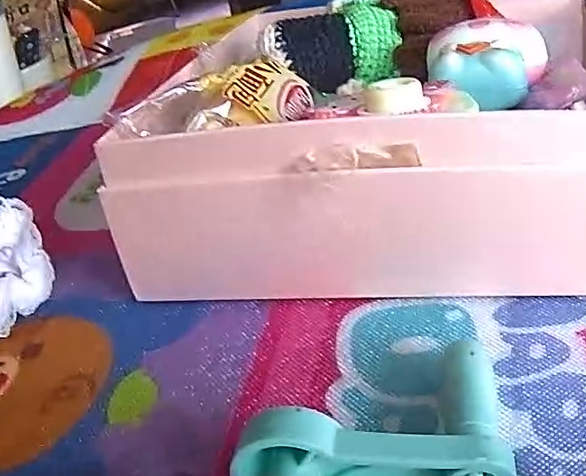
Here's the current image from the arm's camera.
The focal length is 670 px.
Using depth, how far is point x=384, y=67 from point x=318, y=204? ~11.6 cm.
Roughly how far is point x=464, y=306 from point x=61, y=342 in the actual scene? ~15.6 cm.
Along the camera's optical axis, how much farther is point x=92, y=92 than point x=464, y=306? ~31.6 cm.
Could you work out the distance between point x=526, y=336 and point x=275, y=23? ~20.4 cm.
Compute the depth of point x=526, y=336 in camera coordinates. ~20.6 cm.
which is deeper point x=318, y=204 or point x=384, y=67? Point x=384, y=67.
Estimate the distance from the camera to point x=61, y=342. ~25.6 cm.
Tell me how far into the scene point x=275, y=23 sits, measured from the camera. ~32.8 cm.
